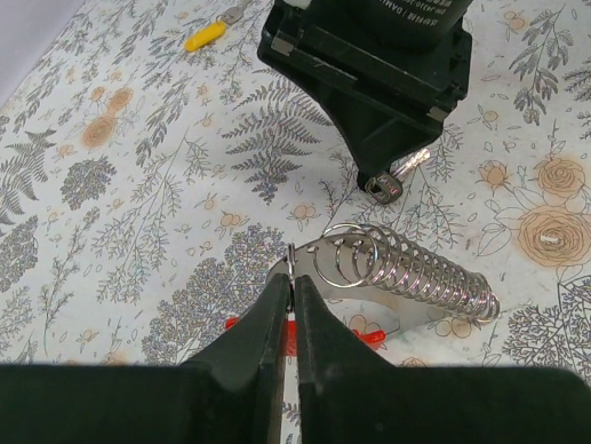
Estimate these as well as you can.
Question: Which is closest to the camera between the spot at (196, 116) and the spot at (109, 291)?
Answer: The spot at (109, 291)

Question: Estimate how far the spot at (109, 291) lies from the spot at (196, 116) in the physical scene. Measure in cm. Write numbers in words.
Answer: Seventeen centimetres

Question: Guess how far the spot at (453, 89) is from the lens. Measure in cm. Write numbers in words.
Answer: Twenty centimetres

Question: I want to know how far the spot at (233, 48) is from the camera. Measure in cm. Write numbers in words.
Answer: Forty-three centimetres

